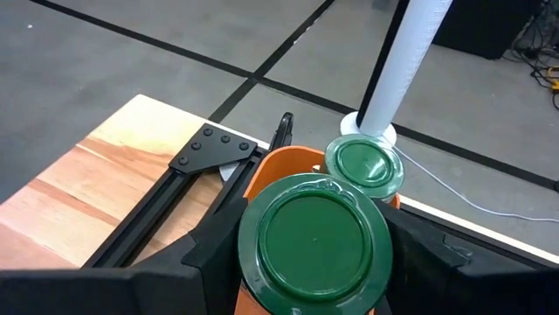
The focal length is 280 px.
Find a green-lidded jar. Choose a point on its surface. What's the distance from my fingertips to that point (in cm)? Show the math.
Where the fingertips would meet: pixel (308, 210), depth ≈ 11.0 cm
Green-lidded jar: pixel (315, 244), depth ≈ 7.9 cm
Forward = object depth - fingertip depth = 7.9 - 11.0 = -3.1 cm
Right of the fingertips ≈ -0.1 cm
Down from the fingertips ≈ 0.4 cm
Distance = sqrt(forward^2 + right^2 + down^2) = sqrt((-3.1)^2 + (-0.1)^2 + 0.4^2) = 3.1 cm
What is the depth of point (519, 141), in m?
1.56
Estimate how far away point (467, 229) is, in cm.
24.2
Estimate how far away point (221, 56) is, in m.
1.87
